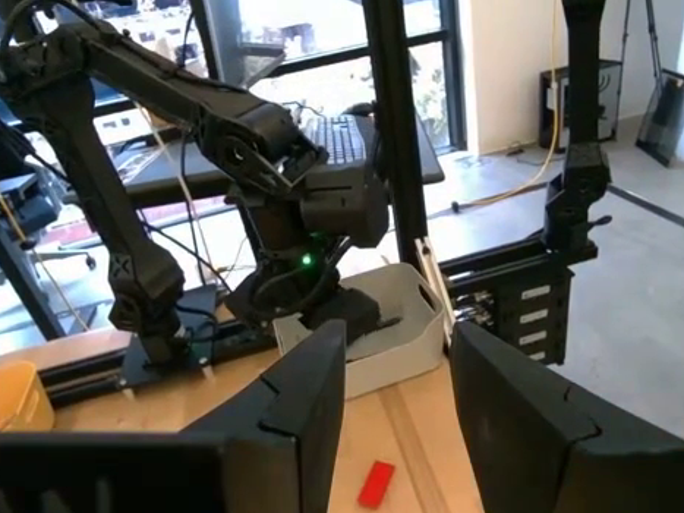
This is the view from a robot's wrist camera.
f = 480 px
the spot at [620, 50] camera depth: 306 centimetres.
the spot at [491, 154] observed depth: 343 centimetres.
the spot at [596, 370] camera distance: 154 centimetres.
